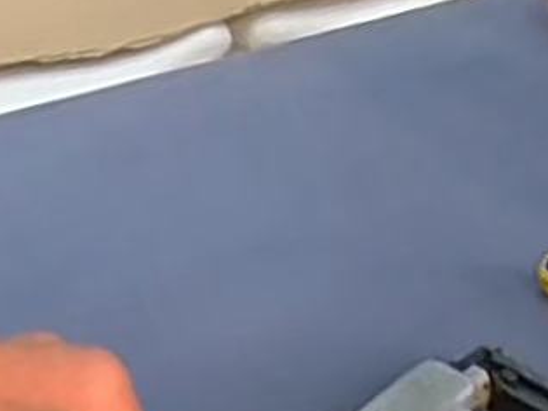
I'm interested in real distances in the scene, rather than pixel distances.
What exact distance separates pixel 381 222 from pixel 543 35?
0.35 meters

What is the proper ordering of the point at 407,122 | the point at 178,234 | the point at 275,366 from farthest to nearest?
the point at 407,122 → the point at 178,234 → the point at 275,366

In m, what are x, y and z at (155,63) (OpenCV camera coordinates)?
(-0.155, -0.188, 1.691)

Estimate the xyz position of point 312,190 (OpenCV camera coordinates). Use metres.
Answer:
(0.029, -0.011, 0.939)

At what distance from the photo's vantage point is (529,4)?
1.23 m

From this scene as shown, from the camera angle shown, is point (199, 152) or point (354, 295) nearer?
point (354, 295)

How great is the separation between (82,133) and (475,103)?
0.32 meters

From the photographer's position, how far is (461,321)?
822 millimetres

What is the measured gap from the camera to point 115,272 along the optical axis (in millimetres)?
885

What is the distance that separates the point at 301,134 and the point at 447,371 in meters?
0.34

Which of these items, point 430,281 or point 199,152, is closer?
point 430,281

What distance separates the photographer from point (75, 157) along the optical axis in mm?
1009

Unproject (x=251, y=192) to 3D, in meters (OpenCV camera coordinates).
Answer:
(-0.016, -0.010, 0.940)

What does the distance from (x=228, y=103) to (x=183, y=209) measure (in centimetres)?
14.7

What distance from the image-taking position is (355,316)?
84.1cm

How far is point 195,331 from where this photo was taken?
83.1 cm

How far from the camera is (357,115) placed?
1013mm

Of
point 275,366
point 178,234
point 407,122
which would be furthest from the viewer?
point 407,122

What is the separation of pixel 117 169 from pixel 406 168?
0.22 m

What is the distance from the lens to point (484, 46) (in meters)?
1.15

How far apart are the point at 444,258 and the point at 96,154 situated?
0.30 m

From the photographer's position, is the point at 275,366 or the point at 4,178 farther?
the point at 4,178

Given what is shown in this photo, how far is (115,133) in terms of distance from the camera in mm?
1029
